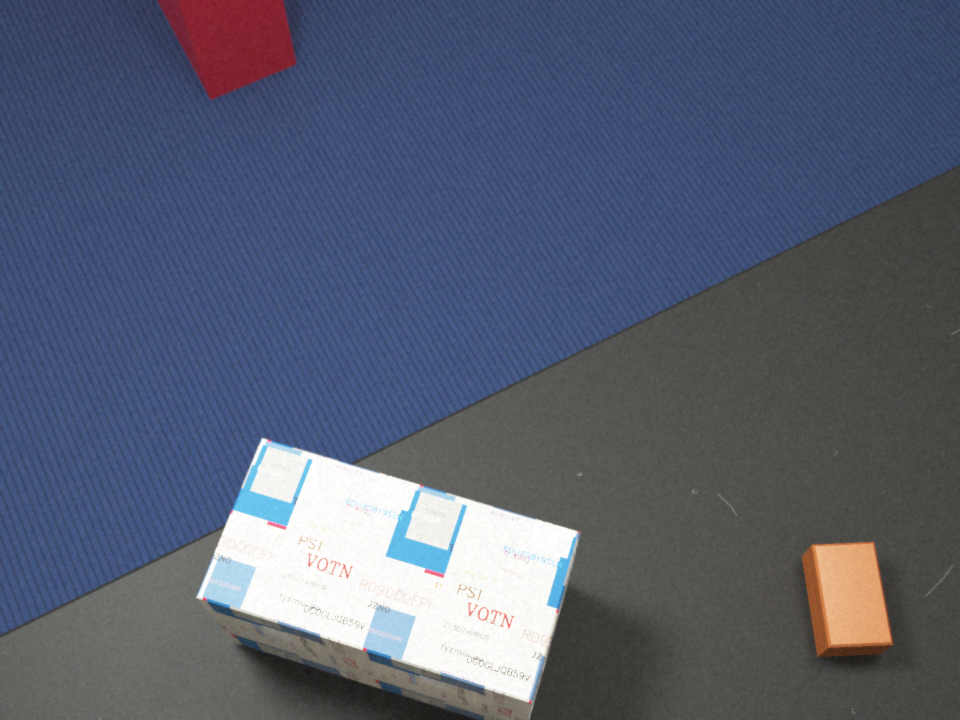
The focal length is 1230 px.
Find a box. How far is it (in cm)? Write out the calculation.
Pixel: (390, 583)
Opposite edges: (222, 535), (553, 633)
Span in pixels = √((553 - 222)² + (633 - 535)²) = 345 px
True span ≈ 12.7 cm
Distance from the camera = focal length × true span / span in pixels = 1230 × 12.7 / 345 = 45.3 cm
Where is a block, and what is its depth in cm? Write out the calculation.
Pixel: (846, 599)
Opposite edges: (838, 544), (856, 654)
Span in pixels = √((856 - 838)² + (654 - 544)²) = 111 px
True span ≈ 4.5 cm
Distance from the camera = focal length × true span / span in pixels = 1230 × 4.5 / 111 = 49.9 cm
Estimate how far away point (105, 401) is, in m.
1.411
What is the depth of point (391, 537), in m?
0.456
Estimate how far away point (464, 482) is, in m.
0.545
